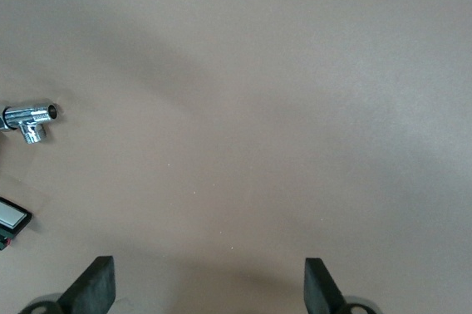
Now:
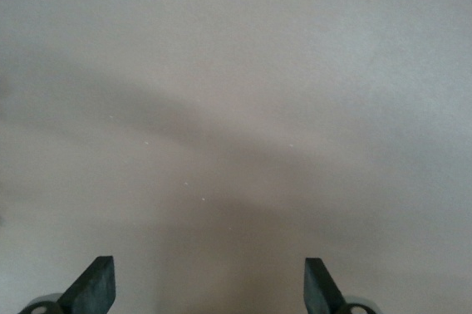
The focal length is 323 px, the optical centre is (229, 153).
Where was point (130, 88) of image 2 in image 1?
[194, 145]
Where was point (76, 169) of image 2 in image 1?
[125, 201]
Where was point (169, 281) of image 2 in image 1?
[183, 309]
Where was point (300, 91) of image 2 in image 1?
[342, 177]
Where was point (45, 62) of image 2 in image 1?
[122, 108]
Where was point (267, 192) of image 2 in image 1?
[291, 252]
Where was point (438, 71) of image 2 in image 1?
[464, 184]
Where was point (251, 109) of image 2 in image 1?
[296, 183]
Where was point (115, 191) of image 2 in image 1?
[156, 226]
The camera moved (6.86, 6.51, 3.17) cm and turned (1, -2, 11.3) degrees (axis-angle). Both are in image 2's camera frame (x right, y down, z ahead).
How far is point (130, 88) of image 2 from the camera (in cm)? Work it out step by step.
In image 1: (194, 145)
Lens distortion: small
Without the rotation = (194, 145) rotated by (-1, 2, -11.3) degrees = (205, 157)
Parallax in x = 205 - 130 = 75 px
Pixels from centre = 205 - 229 = -24 px
Depth = (focal length * move right - pixels from centre * move ahead) / parallax = (323 * 6.86 - (-24) * 3.17) / 75 = (2215.78 - (-76.08)) / 75 = 2291.86 / 75 = 30.6 cm
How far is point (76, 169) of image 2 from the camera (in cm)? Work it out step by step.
In image 1: (125, 201)
Lens distortion: small
Without the rotation = (125, 201) rotated by (-1, 2, -11.3) degrees = (149, 224)
Parallax in x = 149 - 76 = 73 px
Pixels from centre = 149 - 229 = -80 px
Depth = (focal length * move right - pixels from centre * move ahead) / parallax = (323 * 6.86 - (-80) * 3.17) / 73 = (2215.78 - (-253.6)) / 73 = 2469.38 / 73 = 33.8 cm
